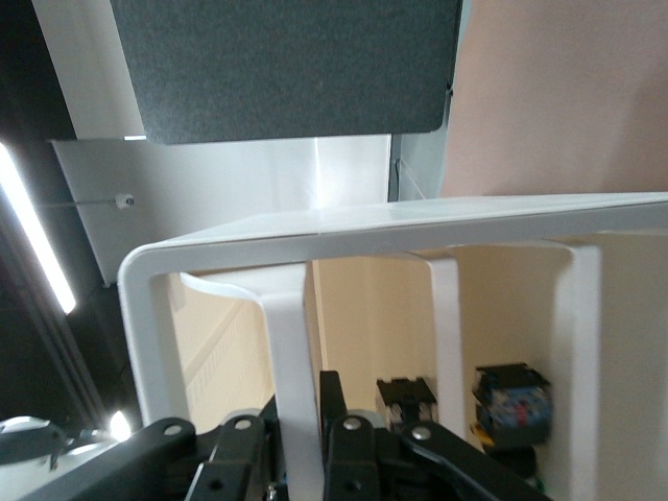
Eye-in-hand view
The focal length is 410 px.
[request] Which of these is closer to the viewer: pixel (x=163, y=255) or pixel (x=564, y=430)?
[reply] Between pixel (x=163, y=255) and pixel (x=564, y=430), the lens is nearest to pixel (x=163, y=255).
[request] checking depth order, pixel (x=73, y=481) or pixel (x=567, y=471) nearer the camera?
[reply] Weighing pixel (x=73, y=481) against pixel (x=567, y=471) for camera distance, the nearer is pixel (x=73, y=481).
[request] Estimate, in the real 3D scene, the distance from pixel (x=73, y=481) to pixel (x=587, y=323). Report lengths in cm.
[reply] The 3D distance between pixel (x=73, y=481) and pixel (x=587, y=323) comes to 20.5 cm.
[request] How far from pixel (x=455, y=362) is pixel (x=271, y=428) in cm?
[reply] As the crow flies, pixel (x=271, y=428) to pixel (x=455, y=362) is 9.9 cm.
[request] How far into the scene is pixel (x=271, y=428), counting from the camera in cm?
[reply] Looking through the camera, pixel (x=271, y=428) is about 12.4 cm away.
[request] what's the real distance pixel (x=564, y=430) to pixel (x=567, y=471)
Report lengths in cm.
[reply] The distance of pixel (x=564, y=430) from pixel (x=567, y=471) is about 2.0 cm.
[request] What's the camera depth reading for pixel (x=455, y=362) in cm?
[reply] The depth of pixel (x=455, y=362) is 18.8 cm.
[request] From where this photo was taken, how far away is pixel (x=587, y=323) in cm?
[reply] The distance between the lens and pixel (x=587, y=323) is 19.0 cm.
